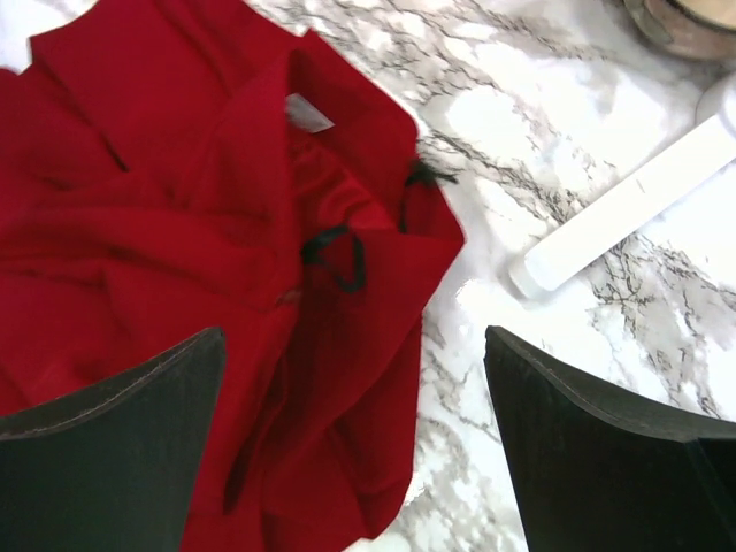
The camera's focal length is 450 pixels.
1. Give the lateral move that would center the gripper on the white label near (305, 115). [cm] Answer in JSON. Positive means right.
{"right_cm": -3.4}
2. Is the red garment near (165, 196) leftwards compared to the claw? Answer in JSON.
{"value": true}
3. Along the gripper's pointing direction, how far is the fingertip plane from the red garment? [cm] Answer in JSON.
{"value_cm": 14.4}
4. If the hand keeps moving straight where it points, how far until the fingertips are level with the white label near (305, 115)? [cm] Answer in JSON.
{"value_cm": 18.3}
